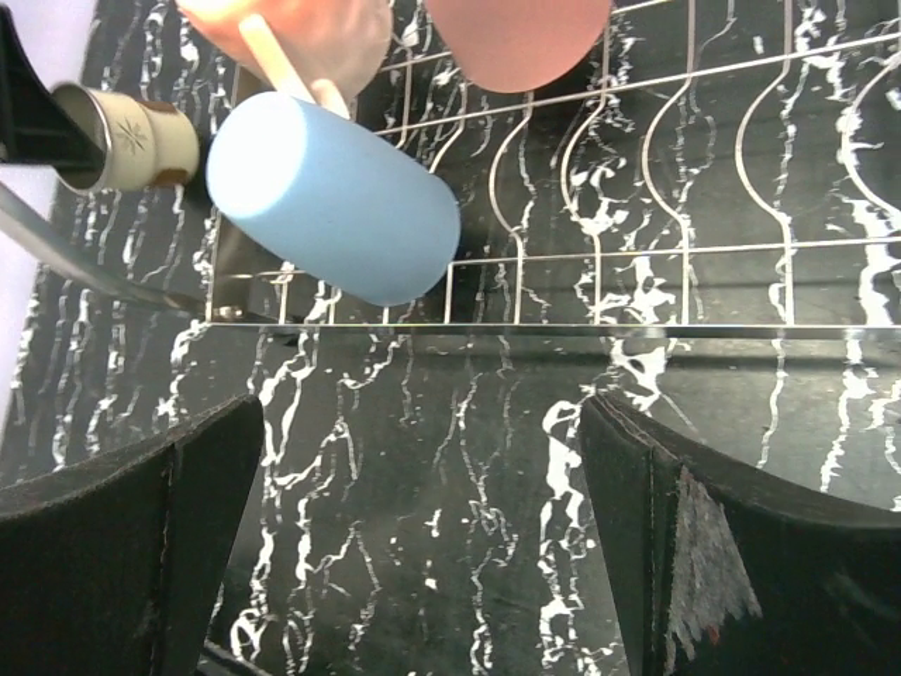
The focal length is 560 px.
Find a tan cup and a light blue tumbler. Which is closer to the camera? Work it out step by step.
Tan cup: pixel (148, 141), depth ≈ 43.5 cm
Light blue tumbler: pixel (307, 182), depth ≈ 20.8 cm
Compare the depths: 20.8 < 43.5
Closer: light blue tumbler
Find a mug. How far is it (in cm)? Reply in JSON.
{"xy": [511, 45], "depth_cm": 26.3}
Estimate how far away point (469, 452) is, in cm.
32.2
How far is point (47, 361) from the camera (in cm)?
53.9
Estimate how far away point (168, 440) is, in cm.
10.4
